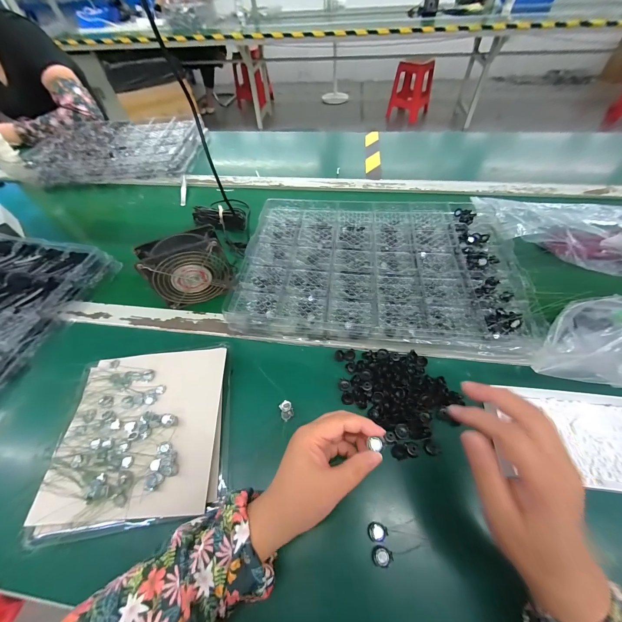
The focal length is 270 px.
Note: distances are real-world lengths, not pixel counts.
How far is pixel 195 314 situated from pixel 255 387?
16.5 cm

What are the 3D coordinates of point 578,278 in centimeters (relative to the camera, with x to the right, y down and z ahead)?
(49.8, -6.0, 49.6)

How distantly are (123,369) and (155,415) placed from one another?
9.3 cm

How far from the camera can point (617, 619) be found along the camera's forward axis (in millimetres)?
175

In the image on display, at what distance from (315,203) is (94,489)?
1.827 ft

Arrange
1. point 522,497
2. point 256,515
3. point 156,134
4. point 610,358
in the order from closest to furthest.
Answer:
point 522,497, point 256,515, point 610,358, point 156,134

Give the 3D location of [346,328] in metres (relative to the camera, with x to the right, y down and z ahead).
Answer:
(0.052, 0.025, 0.393)

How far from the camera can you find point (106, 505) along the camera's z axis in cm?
28.5

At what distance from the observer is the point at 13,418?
1.258 feet

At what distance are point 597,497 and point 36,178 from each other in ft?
4.307

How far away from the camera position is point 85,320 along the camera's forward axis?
1.471 feet

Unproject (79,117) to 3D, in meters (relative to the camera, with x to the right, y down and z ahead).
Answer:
(-0.800, -0.671, 0.922)

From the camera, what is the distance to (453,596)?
27.9 cm

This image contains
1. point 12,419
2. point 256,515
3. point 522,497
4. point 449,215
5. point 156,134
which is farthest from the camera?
point 156,134

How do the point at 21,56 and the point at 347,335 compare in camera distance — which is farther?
the point at 21,56

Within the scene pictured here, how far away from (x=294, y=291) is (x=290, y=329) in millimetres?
61

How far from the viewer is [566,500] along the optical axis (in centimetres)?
17.2

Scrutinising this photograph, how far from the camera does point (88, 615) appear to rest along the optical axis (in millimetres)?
198

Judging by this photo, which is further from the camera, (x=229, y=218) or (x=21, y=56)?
(x=21, y=56)

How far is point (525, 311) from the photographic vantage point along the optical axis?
373mm

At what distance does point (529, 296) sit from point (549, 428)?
26.0 cm

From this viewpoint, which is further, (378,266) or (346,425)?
(378,266)

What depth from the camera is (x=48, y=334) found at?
42.3 cm
